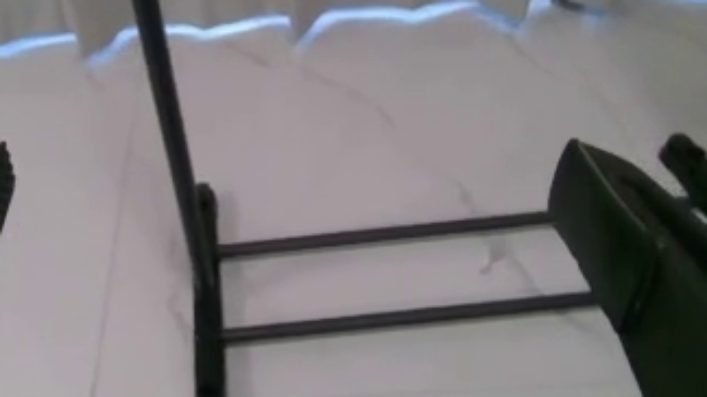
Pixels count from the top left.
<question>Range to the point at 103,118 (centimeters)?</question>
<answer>119.5 centimeters.</answer>
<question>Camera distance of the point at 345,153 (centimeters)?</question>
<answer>114.7 centimeters.</answer>
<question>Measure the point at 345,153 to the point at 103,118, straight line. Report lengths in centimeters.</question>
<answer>43.4 centimeters.</answer>
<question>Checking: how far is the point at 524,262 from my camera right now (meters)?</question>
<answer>0.999 meters.</answer>
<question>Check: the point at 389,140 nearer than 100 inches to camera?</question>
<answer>Yes.</answer>
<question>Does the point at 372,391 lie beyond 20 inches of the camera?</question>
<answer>Yes.</answer>
